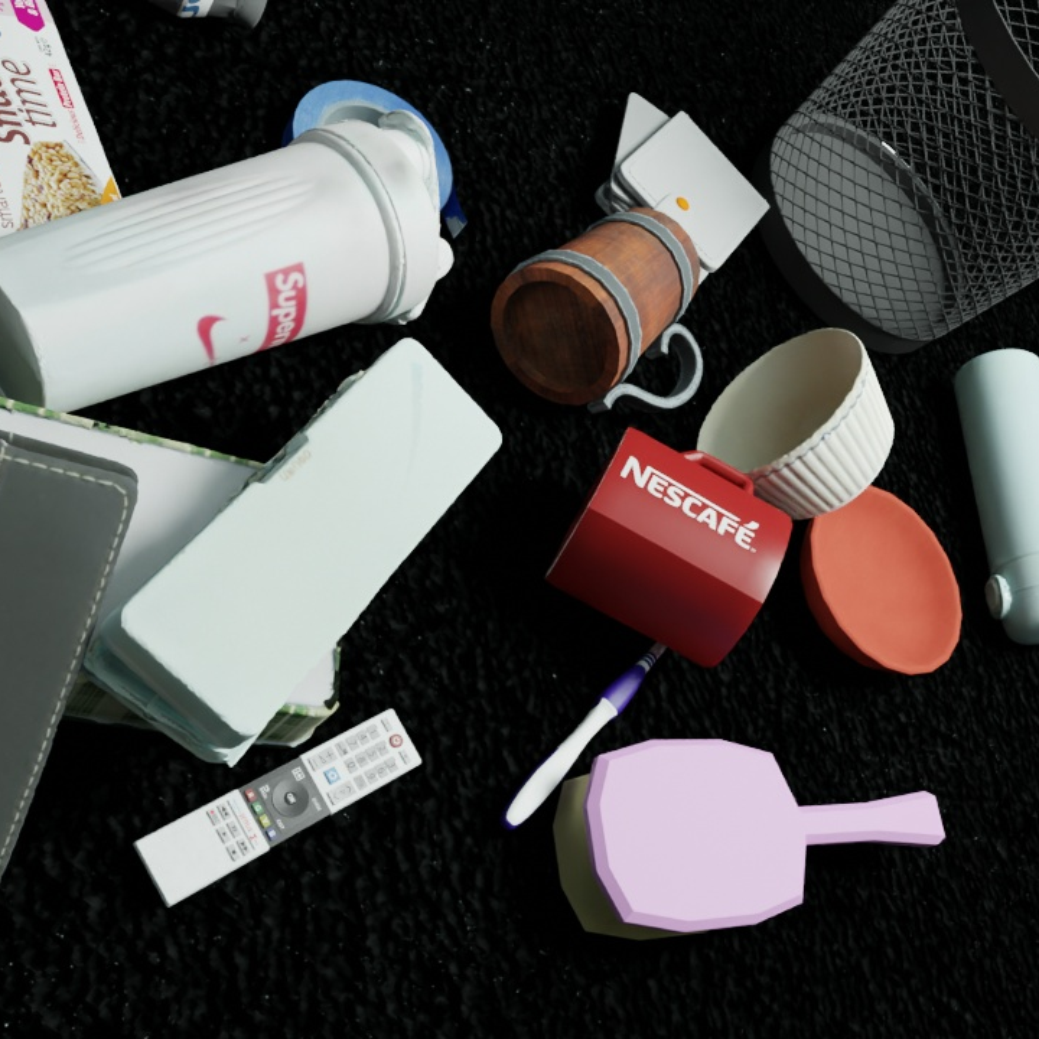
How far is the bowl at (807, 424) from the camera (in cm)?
77.4
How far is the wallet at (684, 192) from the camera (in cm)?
84.6
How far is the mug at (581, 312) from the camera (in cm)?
74.2
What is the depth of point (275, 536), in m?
0.500
